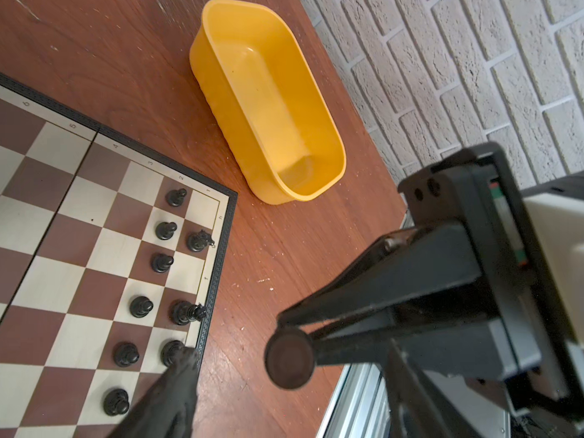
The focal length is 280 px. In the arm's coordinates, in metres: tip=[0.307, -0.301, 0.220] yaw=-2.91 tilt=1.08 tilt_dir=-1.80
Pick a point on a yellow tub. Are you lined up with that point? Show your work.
Yellow tub: at (251, 70)
Spot straight below the gripper: (290, 361)
Gap right in the picture ≈ 0.086 m, after correcting for the viewing angle (in raw pixels, the point is left of the landing spot)
Gap up in the picture ≈ 0.356 m
Picture right, in the arm's axes = (cos(yaw), sin(yaw)) = (cos(-2.91), sin(-2.91)) = (-0.973, -0.230)
Picture up, in the arm's axes = (-sin(yaw), cos(yaw)) = (0.230, -0.973)
Move = gap right × picture right + gap up × picture up = 0.086 × (-0.973, -0.230) + 0.356 × (0.230, -0.973) = (-0.002, -0.366) m
Goal = tip + move = (0.307, -0.301) + (-0.002, -0.366) = (0.305, -0.667) m
Distance to move = √((-0.002)² + (-0.366)²) = 0.366 m
Lined up (within 0.02 m)? 0.366 ≥ 0.02, so no
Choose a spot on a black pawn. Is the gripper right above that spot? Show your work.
Black pawn: at (140, 305)
Spot straight below the gripper: (290, 361)
Gap right in the picture ≈ -0.007 m
Gap up in the picture ≈ 0.032 m
Picture right, in the arm's axes = (cos(yaw), sin(yaw)) = (cos(-2.91), sin(-2.91)) = (-0.973, -0.230)
Picture up, in the arm's axes = (-sin(yaw), cos(yaw)) = (0.230, -0.973)
Move = gap right × picture right + gap up × picture up = -0.007 × (-0.973, -0.230) + 0.032 × (0.230, -0.973) = (0.014, -0.030) m
Goal = tip + move = (0.307, -0.301) + (0.014, -0.030) = (0.321, -0.331) m
Distance to move = √(0.014² + (-0.030)²) = 0.033 m
Lined up (within 0.02 m)? 0.033 ≥ 0.02, so no
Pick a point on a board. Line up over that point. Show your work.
Board: at (35, 204)
Spot straight below the gripper: (290, 361)
Gap right in the picture ≈ -0.091 m
Gap up in the picture ≈ 0.093 m
Picture right, in the arm's axes = (cos(yaw), sin(yaw)) = (cos(-2.91), sin(-2.91)) = (-0.973, -0.230)
Picture up, in the arm's axes = (-sin(yaw), cos(yaw)) = (0.230, -0.973)
Move = gap right × picture right + gap up × picture up = -0.091 × (-0.973, -0.230) + 0.093 × (0.230, -0.973) = (0.110, -0.070) m
Goal = tip + move = (0.307, -0.301) + (0.110, -0.070) = (0.417, -0.371) m
Distance to move = √(0.110² + (-0.070)²) = 0.130 m
Lined up to begin with (within 0.02 m)? 0.130 ≥ 0.02, so no
